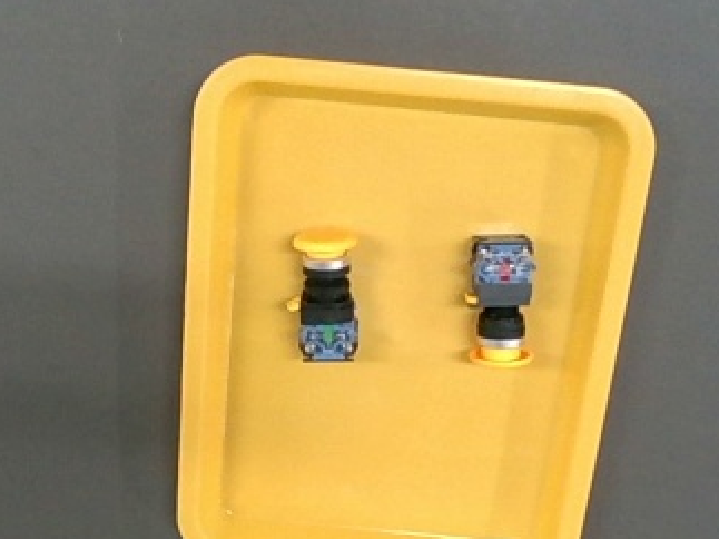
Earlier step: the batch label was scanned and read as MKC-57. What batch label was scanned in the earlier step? MKC-57
Measure how far the surface at (535, 119) and the tray seen at (239, 446) are from each other. Use cm. Answer in a sentence. Between the surface at (535, 119) and the tray seen at (239, 446), the distance is 28.6 centimeters.
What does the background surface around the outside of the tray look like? It is a plain dark grey surface.
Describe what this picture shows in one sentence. Two push-button switch units with yellow-orange caps lie in a yellow tray, pointing in opposite directions.
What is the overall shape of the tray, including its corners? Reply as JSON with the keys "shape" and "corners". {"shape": "rectangle", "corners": "rounded"}
In three-dimensional space, how far apart are the surface at (52, 81) and the surface at (377, 537) (cm)? Answer in a sentence. Taking depth into account, the surface at (52, 81) and the surface at (377, 537) are 36.9 centimeters apart.
If you stretched a string from the surface at (194, 395) straight to the surface at (52, 497), how long would it be (cm)? Answer in a sentence. The surface at (194, 395) and the surface at (52, 497) sit about 14.3 centimeters from each other.
